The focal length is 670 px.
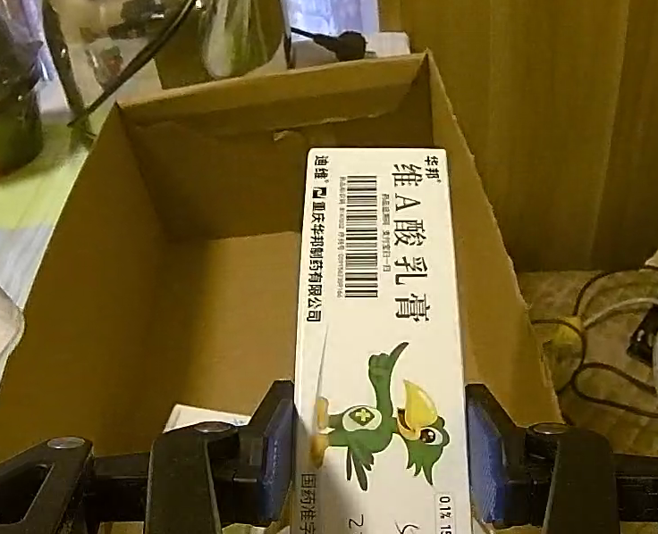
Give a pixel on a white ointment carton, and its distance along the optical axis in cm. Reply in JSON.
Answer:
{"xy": [378, 337], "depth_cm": 14.1}

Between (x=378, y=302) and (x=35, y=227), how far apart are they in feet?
1.58

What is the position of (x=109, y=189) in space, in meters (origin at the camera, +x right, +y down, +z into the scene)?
(-0.135, -0.046, 0.394)

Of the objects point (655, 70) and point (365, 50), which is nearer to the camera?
point (365, 50)

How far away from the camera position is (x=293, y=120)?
1.392 ft

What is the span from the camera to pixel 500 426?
4.32 inches

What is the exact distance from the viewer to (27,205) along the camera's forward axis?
0.57m

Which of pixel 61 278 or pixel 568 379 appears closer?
pixel 61 278

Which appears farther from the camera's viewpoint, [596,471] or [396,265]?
[396,265]

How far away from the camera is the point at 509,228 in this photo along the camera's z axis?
0.92m

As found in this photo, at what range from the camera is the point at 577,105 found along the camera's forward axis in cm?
78.5

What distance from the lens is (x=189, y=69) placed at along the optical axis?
50.8 cm

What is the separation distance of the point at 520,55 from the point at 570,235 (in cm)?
30.9

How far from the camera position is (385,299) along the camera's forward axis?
0.14 meters

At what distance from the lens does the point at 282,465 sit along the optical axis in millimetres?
111

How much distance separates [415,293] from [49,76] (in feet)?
2.36

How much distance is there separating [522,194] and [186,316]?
583 mm

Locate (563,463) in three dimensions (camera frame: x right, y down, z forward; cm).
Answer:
(3.2, 2.7, 8.5)
